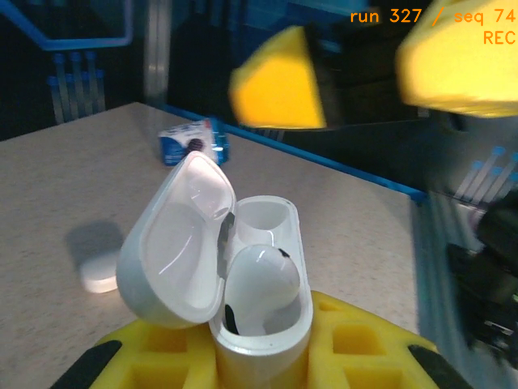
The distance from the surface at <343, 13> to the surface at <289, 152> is 315 mm.
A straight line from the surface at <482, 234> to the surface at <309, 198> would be 268 mm long.
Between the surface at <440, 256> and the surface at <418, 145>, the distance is 272 mm.
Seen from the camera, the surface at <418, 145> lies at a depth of 681 mm.
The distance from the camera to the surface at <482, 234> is 391 mm.
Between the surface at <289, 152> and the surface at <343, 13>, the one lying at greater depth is the surface at <289, 152>.
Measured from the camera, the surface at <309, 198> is 579 mm away.
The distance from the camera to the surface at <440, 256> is 510 mm.
